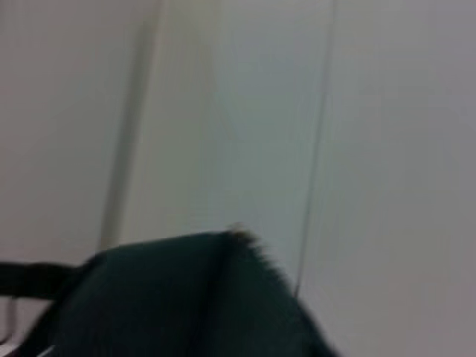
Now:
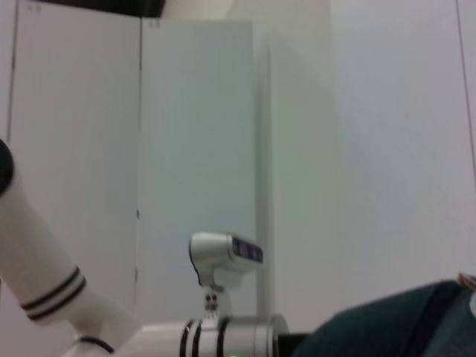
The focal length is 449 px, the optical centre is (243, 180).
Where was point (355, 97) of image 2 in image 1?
[233, 62]
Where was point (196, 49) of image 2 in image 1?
out of view
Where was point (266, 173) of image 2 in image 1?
[134, 121]
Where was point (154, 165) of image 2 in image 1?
[4, 82]
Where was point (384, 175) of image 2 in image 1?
[242, 145]
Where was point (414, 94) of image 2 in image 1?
[284, 71]
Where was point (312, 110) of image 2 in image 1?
[191, 65]
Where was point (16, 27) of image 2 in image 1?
out of view
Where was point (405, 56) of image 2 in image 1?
[285, 32]
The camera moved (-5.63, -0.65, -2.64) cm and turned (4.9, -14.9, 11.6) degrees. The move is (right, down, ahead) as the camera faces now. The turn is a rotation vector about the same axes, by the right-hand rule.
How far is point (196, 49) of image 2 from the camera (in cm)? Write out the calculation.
Match in image 1: out of view, so can't triangulate
Depth ≈ 136.4 cm
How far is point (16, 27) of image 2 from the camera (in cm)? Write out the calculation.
Match in image 1: out of view, so can't triangulate
Depth ≈ 124.2 cm
